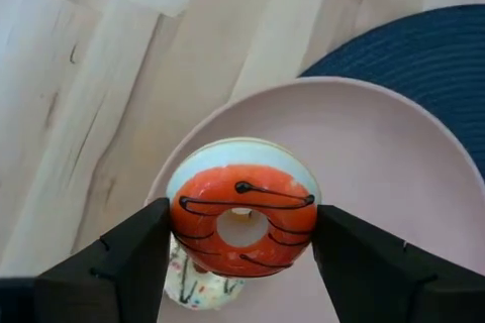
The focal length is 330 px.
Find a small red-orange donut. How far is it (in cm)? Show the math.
Pixel: (243, 174)
Opposite edges: (171, 207), (315, 207)
Span in the image = 315 − 171 = 144 px
True span ≈ 4.0 cm
Depth = focal length × true span / span in the image = 330 × 4.0 / 144 = 9.2 cm
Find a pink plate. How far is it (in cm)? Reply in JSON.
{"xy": [390, 164], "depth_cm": 18.9}
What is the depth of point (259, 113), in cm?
17.3
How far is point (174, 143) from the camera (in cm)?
18.2
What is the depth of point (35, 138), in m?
0.177
